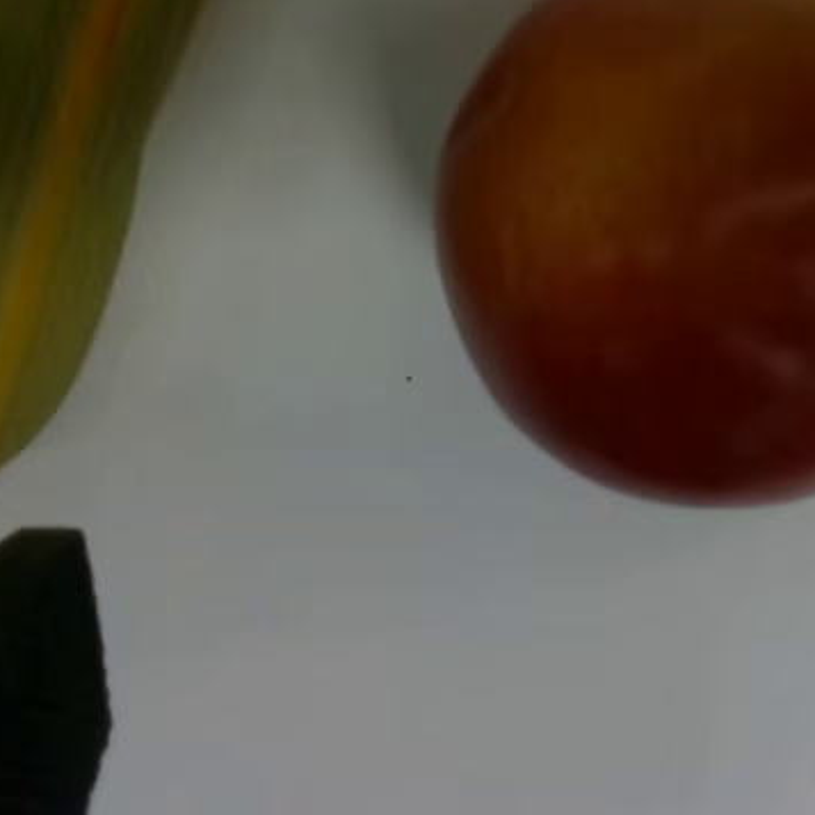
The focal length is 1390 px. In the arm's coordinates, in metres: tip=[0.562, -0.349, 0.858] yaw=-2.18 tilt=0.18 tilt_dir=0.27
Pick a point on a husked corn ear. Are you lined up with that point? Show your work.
Husked corn ear: pixel (33, 65)
Going straight down, the gripper lands at: (671, 423)
Error right in the picture ≈ -0.092 m
Error up in the picture ≈ 0.034 m
Picture right, in the arm's axes = (cos(yaw), sin(yaw)) = (cos(-2.18), sin(-2.18)) = (-0.572, -0.820)
Picture up, in the arm's axes = (-sin(yaw), cos(yaw)) = (0.820, -0.572)
Move = error right · picture right + error up · picture up = -0.092 · (-0.572, -0.820) + 0.034 · (0.820, -0.572) = (0.081, 0.056) m
New position = tip + move = (0.562, -0.349) + (0.081, 0.056) = (0.643, -0.293) m
Length of the move = √(0.081² + 0.056²) = 0.098 m
Lined up (within 0.02 m)? 0.098 ≥ 0.02, so no
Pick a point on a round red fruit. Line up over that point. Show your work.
Round red fruit: pixel (731, 215)
Going straight down, the gripper lands at: (671, 423)
Error right in the picture ≈ 0.006 m
Error up in the picture ≈ 0.025 m
Picture right, in the arm's axes = (cos(yaw), sin(yaw)) = (cos(-2.18), sin(-2.18)) = (-0.572, -0.820)
Picture up, in the arm's axes = (-sin(yaw), cos(yaw)) = (0.820, -0.572)
Move = error right · picture right + error up · picture up = 0.006 · (-0.572, -0.820) + 0.025 · (0.820, -0.572) = (0.017, -0.019) m
New position = tip + move = (0.562, -0.349) + (0.017, -0.019) = (0.579, -0.368) m
Length of the move = √(0.017² + (-0.019)²) = 0.025 m
Lined up before the move (within 0.02 m)? 0.025 ≥ 0.02, so no
